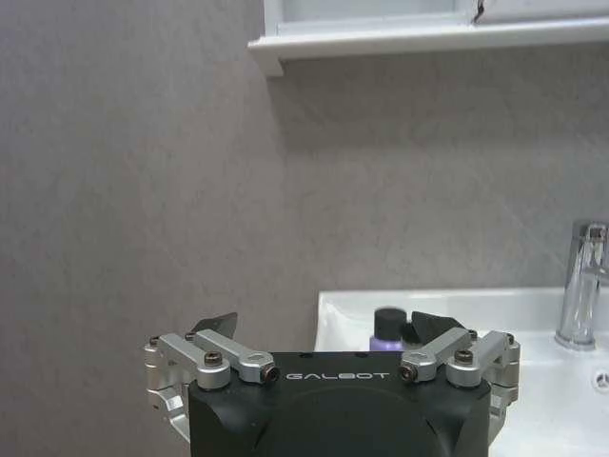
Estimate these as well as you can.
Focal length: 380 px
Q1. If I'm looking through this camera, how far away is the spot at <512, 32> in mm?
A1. Approximately 470 mm.

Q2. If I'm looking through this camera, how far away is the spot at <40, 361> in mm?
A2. Approximately 734 mm.

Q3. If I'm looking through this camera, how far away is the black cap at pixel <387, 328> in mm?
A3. Approximately 383 mm.

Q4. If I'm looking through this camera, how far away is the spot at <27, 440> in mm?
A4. Approximately 767 mm.

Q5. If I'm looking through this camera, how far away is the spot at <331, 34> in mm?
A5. Approximately 490 mm.

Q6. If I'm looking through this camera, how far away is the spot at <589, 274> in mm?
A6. Approximately 532 mm.

